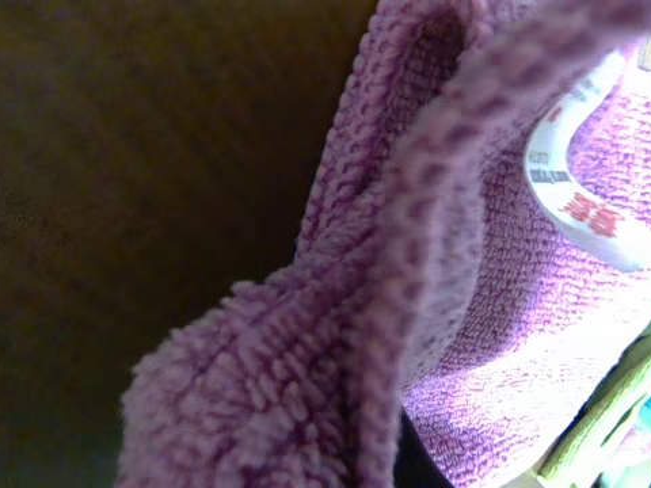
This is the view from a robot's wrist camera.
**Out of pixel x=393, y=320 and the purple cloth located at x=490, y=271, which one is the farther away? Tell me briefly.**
The purple cloth located at x=490, y=271, I'd say.

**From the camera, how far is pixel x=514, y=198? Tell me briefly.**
That's 137 mm.

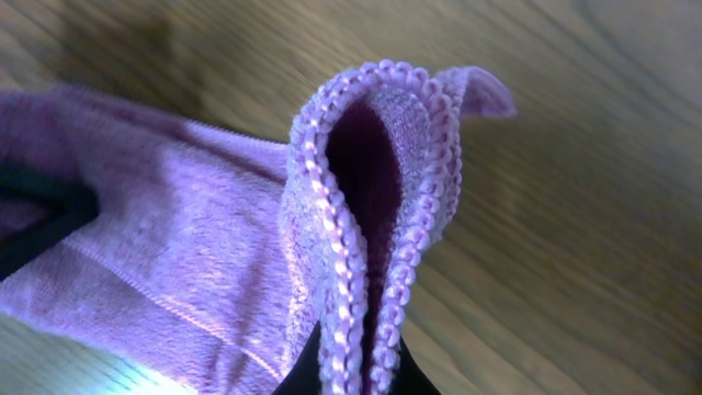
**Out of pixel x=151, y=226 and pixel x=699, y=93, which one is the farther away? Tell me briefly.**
Pixel x=699, y=93, I'd say.

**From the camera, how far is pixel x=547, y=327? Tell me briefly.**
That's 192 mm.

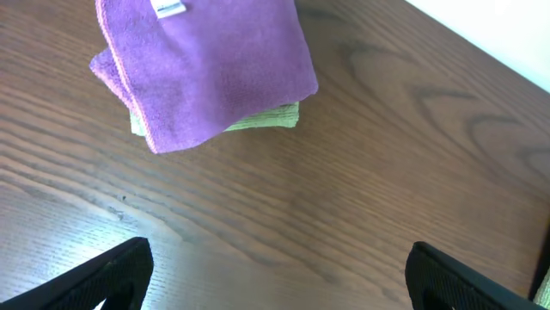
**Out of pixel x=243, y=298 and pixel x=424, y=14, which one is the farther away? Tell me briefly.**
Pixel x=424, y=14, I'd say.

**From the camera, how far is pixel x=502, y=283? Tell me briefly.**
That's 386 mm.

